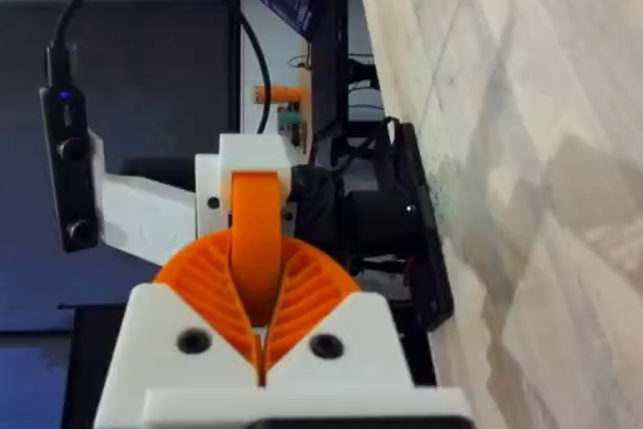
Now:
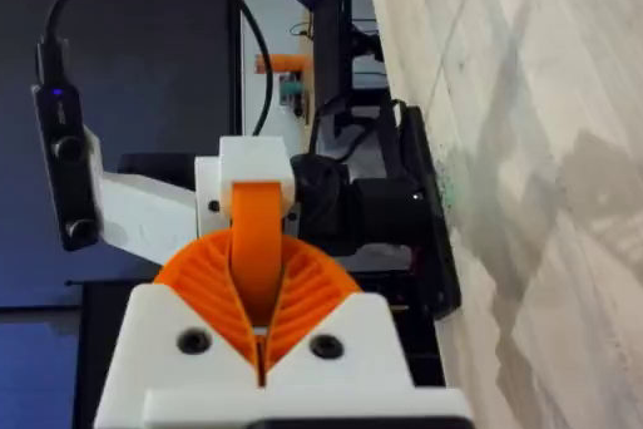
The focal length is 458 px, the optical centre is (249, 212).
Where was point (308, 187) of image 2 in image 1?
[305, 190]
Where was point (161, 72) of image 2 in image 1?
[161, 99]
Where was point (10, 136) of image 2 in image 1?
[10, 158]
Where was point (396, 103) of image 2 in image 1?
[390, 120]
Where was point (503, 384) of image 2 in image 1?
[493, 387]
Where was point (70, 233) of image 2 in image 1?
[71, 234]
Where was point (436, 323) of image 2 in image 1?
[429, 334]
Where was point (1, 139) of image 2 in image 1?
[1, 162]
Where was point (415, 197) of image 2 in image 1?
[408, 209]
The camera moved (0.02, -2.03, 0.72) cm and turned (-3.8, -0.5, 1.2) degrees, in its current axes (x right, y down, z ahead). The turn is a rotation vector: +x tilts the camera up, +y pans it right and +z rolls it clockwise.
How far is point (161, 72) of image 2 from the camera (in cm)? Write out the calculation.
Match in image 1: (161, 99)
Lens distortion: small
Without the rotation = (161, 99) rotated by (3.8, 0.5, -1.2) degrees = (161, 68)
Disparity in y = 68 - 72 = -4 px, too small to triangulate
Depth ≈ 243.9 cm
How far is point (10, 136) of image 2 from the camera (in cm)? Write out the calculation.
Match in image 1: (10, 158)
Lens distortion: small
Without the rotation = (10, 158) rotated by (3.8, 0.5, -1.2) degrees = (11, 132)
Disparity in y = 132 - 136 = -4 px, too small to triangulate
Depth ≈ 250.4 cm
